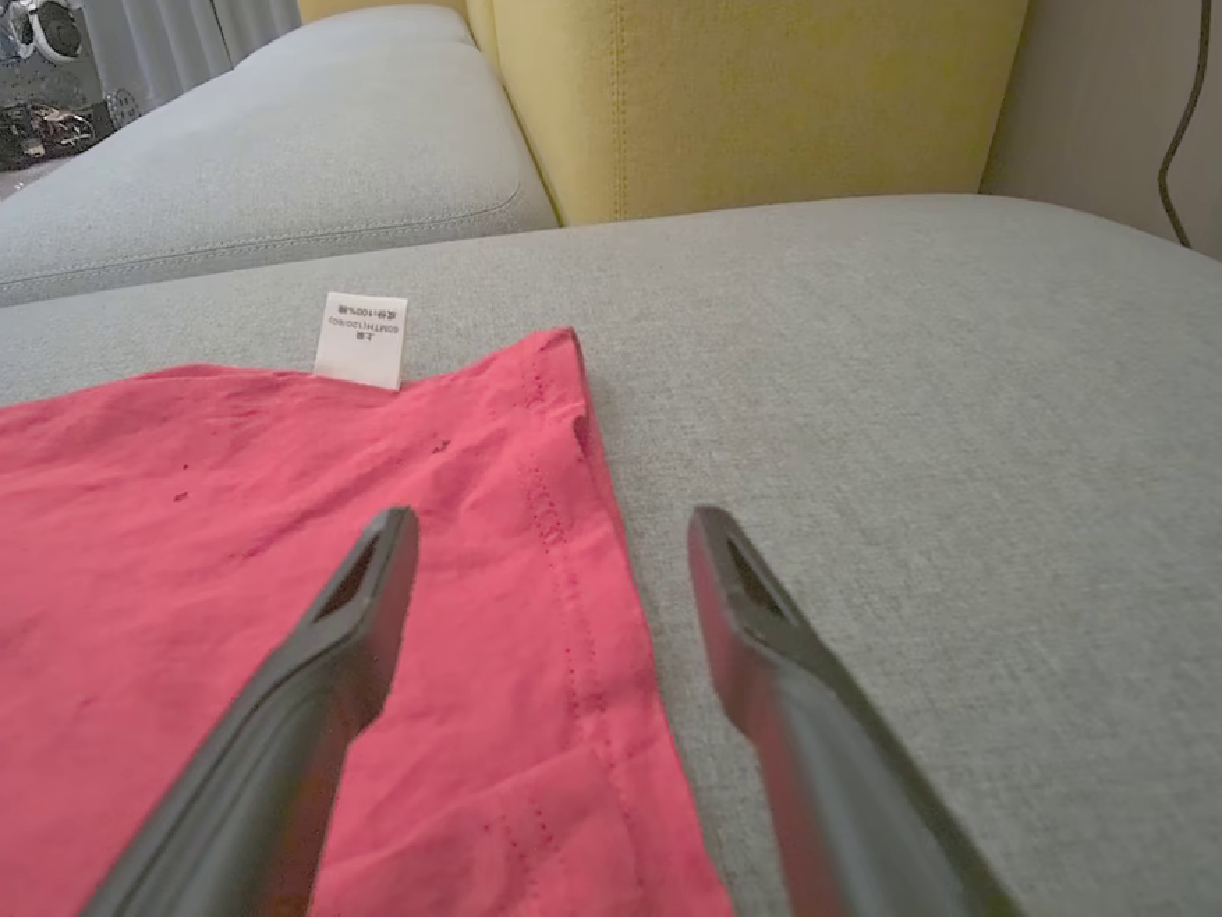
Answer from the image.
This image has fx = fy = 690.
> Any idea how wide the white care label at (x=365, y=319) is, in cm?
Approximately 2.6 cm.
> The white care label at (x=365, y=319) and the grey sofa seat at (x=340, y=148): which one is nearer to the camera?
The white care label.
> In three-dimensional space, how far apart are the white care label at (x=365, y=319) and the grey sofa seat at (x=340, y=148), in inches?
Approximately 19.4 in.
